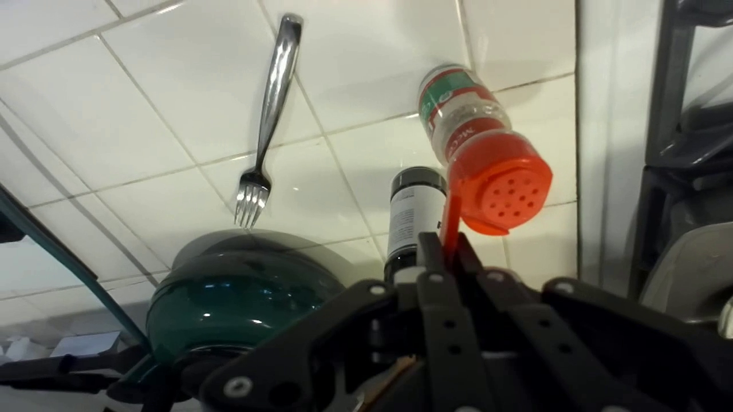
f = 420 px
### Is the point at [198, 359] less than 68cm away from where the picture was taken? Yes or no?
Yes

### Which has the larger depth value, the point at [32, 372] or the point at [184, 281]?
The point at [32, 372], it's more distant.

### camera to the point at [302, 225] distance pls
It's roughly 37.7cm from the lens.

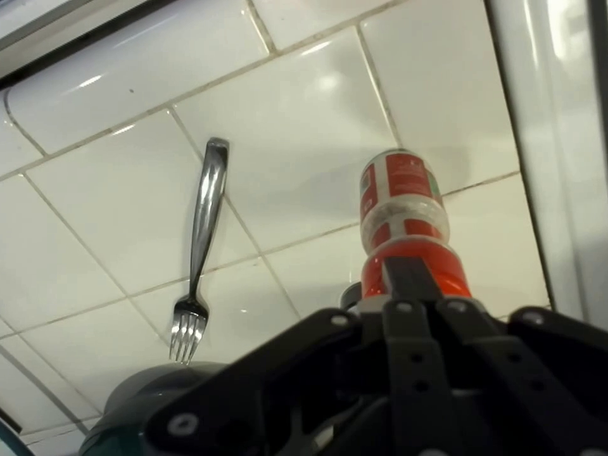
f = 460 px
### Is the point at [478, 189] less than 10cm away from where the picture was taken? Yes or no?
No

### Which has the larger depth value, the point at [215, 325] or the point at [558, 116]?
The point at [215, 325], it's more distant.

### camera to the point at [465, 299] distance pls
It's roughly 13.0cm from the lens.

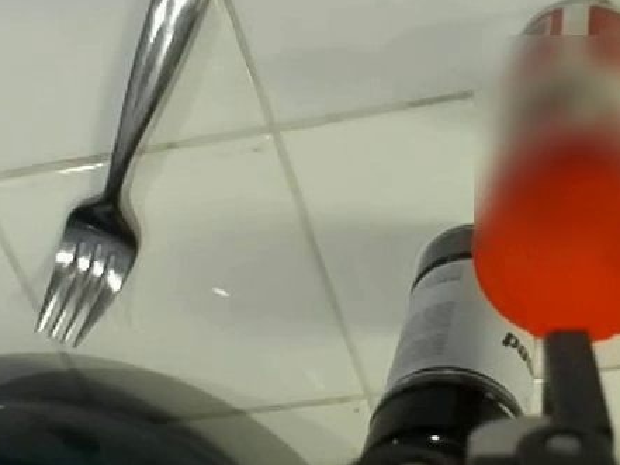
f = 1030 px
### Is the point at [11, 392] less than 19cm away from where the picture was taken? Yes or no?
No

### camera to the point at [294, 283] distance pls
It's roughly 37.1cm from the lens.

